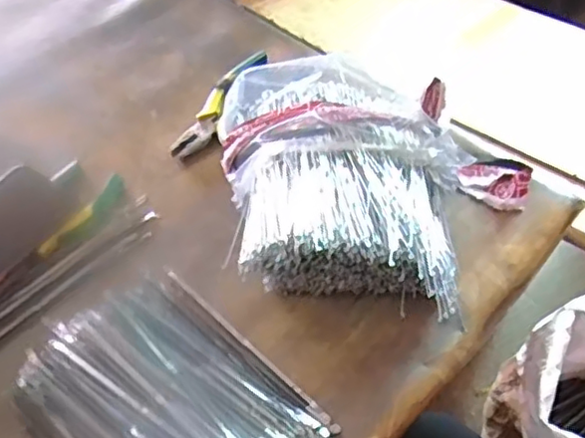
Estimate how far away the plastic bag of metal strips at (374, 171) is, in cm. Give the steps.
Edges: (222, 171), (531, 171)
True size ≈ 25.2 cm
Apparent size = 531 − 222 = 309 px
Focal length ≈ 640 px
Distance from the camera = focal length × true size ÷ apparent size = 640 × 25.2 ÷ 309 = 52.2 cm
